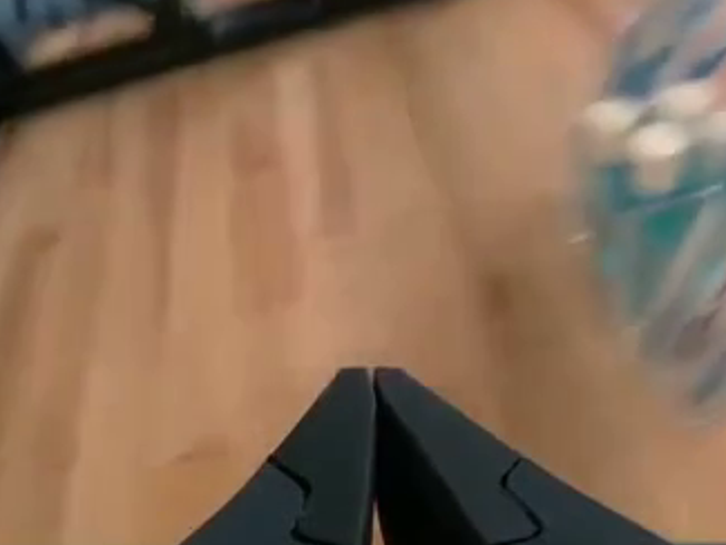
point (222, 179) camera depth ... 21 in
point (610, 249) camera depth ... 14 in
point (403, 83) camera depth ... 22 in
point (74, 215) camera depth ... 21 in
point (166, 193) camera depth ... 21 in
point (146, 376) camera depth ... 16 in
